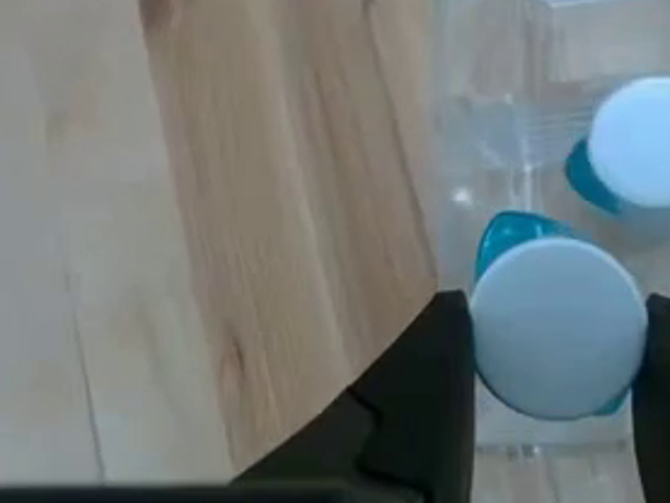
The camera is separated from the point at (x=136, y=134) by 27.4 centimetres.
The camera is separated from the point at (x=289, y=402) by 25.0 centimetres.
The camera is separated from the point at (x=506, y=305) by 9.5 centimetres.
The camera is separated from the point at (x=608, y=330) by 9.1 centimetres.
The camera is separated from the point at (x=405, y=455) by 6.5 centimetres.
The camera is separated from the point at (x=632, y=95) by 12.2 centimetres.
